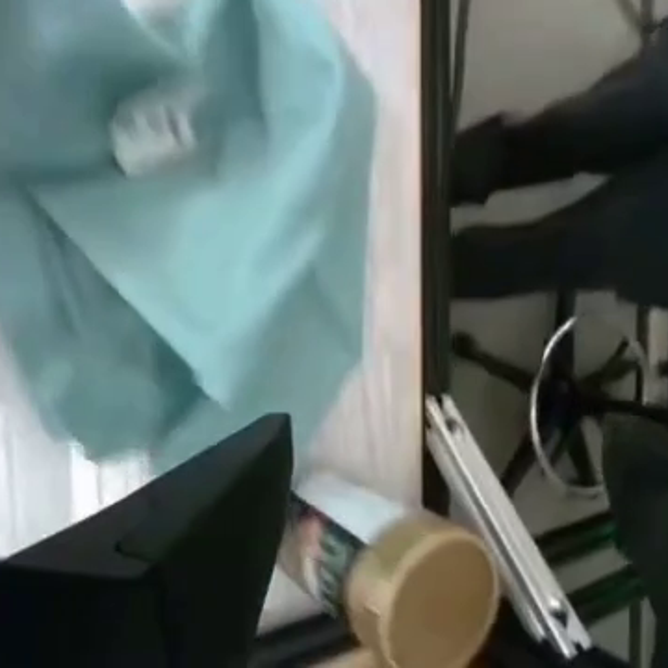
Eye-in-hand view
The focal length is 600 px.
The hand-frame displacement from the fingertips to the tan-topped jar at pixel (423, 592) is 0.1 centimeters left, 11.6 centimeters down and 8.8 centimeters forward.
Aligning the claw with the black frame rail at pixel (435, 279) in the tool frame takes 1.0 centimeters right and 3.4 centimeters down.
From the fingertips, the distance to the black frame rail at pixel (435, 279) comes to 25.7 centimeters.
